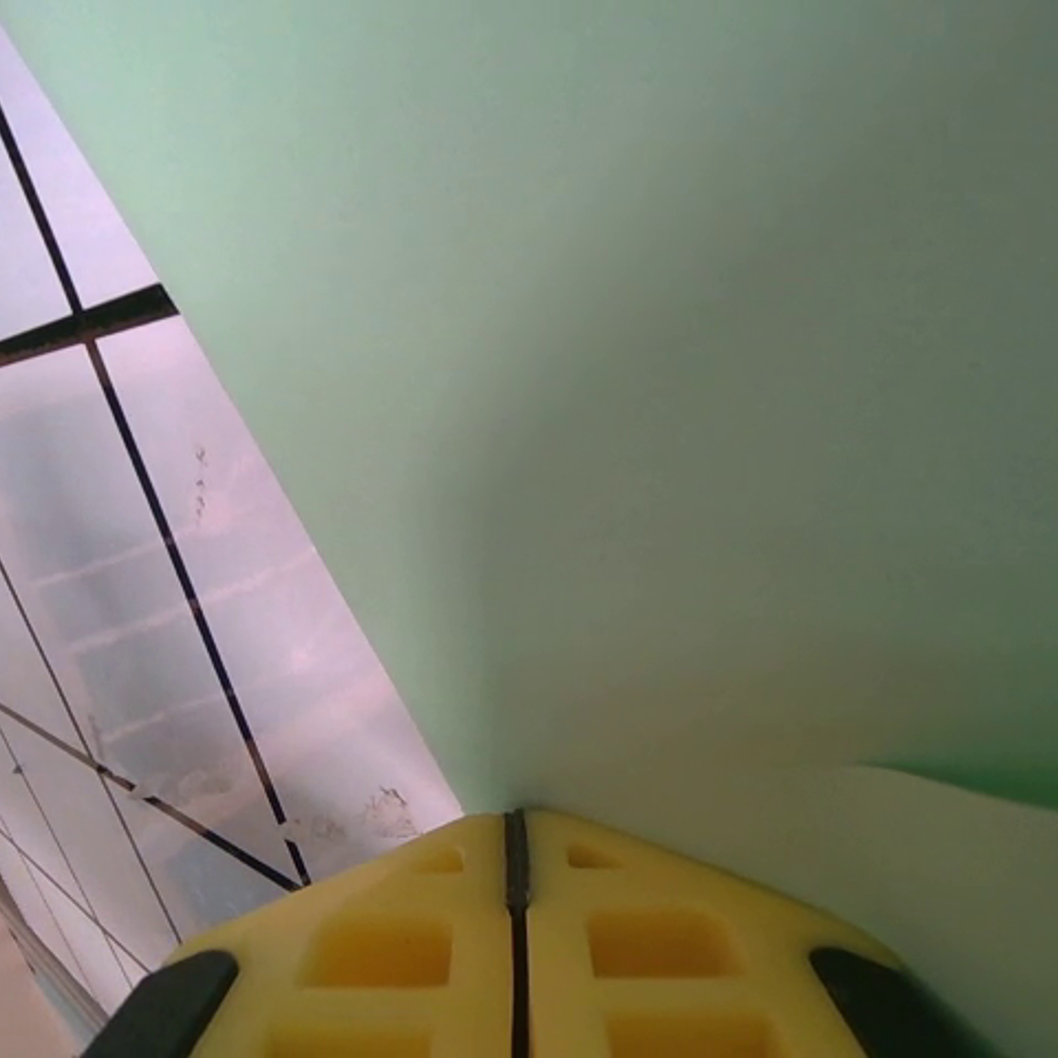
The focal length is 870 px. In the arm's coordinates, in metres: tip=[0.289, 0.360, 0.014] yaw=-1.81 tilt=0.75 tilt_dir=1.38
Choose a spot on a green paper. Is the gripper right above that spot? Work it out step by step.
Green paper: at (679, 397)
Where the gripper would land: (536, 846)
Gap right in the image: about 0.014 m
Gap up in the image: about 0.055 m
Image right, in the arm's axes = (cos(yaw), sin(yaw)) = (cos(-1.81), sin(-1.81)) = (-0.237, -0.972)
Image up, in the arm's axes = (-sin(yaw), cos(yaw)) = (0.972, -0.237)
Move = gap right * image right + gap up * image up = 0.014 * (-0.237, -0.972) + 0.055 * (0.972, -0.237) = (0.050, -0.027) m
Goal = tip + move = (0.289, 0.360) + (0.050, -0.027) = (0.339, 0.333) m
Length of the move = sqrt(0.050^2 + (-0.027)^2) = 0.057 m
Lined up (within 0.02 m)? 0.057 >= 0.02, so no
